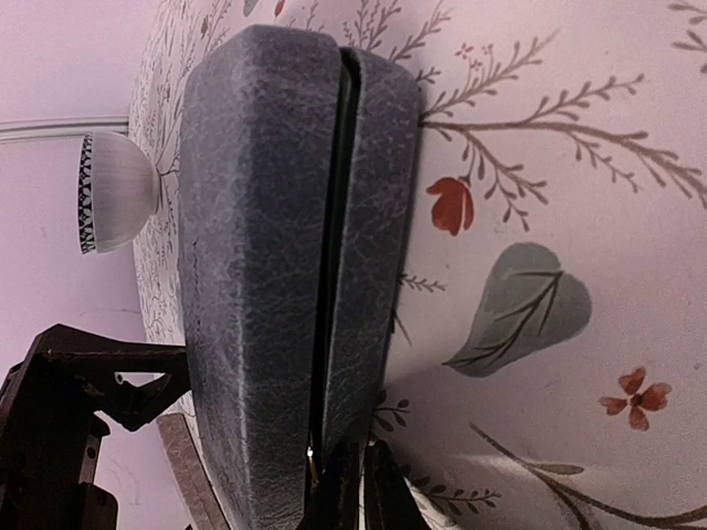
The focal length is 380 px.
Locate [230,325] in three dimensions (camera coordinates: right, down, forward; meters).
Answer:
(-0.023, 0.012, 0.067)

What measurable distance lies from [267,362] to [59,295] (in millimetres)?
698

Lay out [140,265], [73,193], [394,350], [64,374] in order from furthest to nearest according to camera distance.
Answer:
[73,193], [140,265], [64,374], [394,350]

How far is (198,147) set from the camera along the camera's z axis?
0.077m

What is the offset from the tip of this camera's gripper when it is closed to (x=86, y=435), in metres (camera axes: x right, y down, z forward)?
(-0.133, 0.032, 0.045)

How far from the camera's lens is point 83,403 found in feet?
0.464

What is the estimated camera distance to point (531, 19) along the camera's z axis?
51mm

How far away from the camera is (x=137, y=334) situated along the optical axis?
0.617m

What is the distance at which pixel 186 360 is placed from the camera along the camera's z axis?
0.138m

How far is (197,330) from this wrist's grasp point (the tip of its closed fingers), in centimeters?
5.7

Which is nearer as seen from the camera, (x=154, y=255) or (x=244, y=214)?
(x=244, y=214)

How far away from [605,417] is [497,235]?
0.038m

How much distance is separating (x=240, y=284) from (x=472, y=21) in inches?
2.60

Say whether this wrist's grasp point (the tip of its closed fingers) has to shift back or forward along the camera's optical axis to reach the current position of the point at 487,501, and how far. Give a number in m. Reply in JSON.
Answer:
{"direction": "back", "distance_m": 0.024}

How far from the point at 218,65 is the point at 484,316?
7.1 cm

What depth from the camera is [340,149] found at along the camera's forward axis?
0.064 meters

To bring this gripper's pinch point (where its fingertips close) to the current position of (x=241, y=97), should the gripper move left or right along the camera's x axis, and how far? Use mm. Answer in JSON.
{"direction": "left", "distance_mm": 19}

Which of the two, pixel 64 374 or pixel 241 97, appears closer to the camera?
pixel 241 97

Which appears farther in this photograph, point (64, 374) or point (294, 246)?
point (64, 374)

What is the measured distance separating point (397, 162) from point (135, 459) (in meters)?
0.792

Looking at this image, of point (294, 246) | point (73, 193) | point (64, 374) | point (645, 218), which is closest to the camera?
point (645, 218)

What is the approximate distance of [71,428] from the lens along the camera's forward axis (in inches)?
5.07

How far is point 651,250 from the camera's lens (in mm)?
43

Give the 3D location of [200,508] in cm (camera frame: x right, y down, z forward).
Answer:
(-16.1, 25.5, 31.1)

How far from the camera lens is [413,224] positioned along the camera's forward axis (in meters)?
0.080

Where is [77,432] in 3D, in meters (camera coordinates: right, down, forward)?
(-0.132, 0.080, 0.133)

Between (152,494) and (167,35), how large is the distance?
0.792 meters
